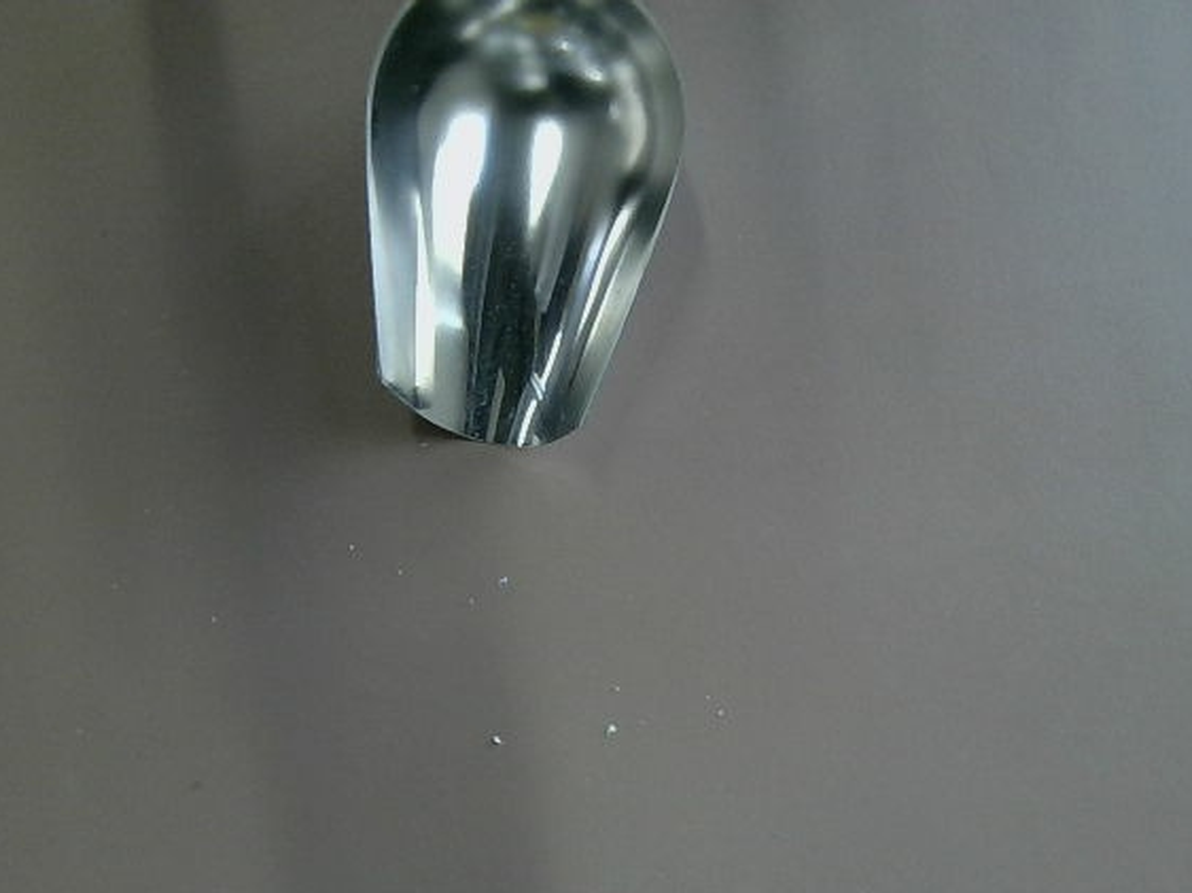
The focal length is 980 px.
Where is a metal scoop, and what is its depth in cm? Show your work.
Location: (527, 117)
Endpoints: (372, 222), (660, 222)
Apparent span = 660 - 372 = 288 px
Physical span ≈ 9.0 cm
Distance = focal length * physical span / apparent span = 980 * 9.0 / 288 = 30.6 cm
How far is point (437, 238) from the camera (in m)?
0.310
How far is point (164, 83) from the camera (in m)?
0.337
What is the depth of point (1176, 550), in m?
0.334
